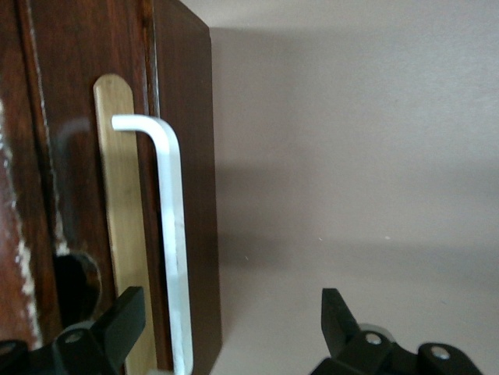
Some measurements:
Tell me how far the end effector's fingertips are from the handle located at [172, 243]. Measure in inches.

about 1.9 inches

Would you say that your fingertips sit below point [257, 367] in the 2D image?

no

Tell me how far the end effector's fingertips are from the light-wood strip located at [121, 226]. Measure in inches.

about 2.9 inches

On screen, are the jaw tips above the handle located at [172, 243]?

no

